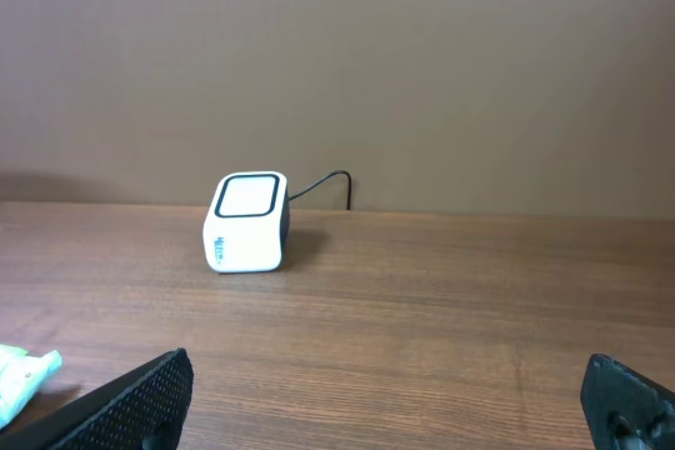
Input: How far do the arm's fingertips sit from the pale teal plastic packet located at column 20, row 373?
Output: Distance from the fingertips to the pale teal plastic packet located at column 20, row 373: 0.356 m.
